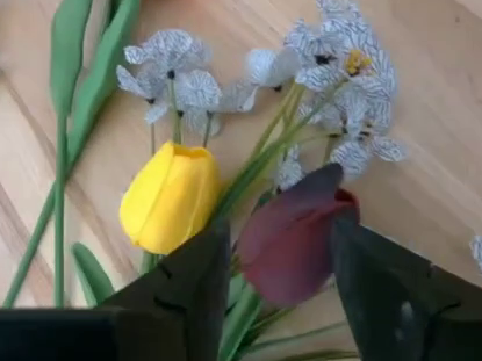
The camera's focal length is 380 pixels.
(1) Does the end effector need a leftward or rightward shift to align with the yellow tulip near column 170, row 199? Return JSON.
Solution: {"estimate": "left"}
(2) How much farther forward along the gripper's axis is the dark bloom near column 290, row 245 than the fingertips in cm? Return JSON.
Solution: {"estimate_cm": 0.6}
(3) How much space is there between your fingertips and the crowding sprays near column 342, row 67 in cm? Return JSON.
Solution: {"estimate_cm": 8.1}
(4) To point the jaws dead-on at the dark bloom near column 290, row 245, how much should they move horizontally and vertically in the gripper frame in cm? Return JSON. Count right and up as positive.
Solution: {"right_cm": 0.4, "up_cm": -0.8}
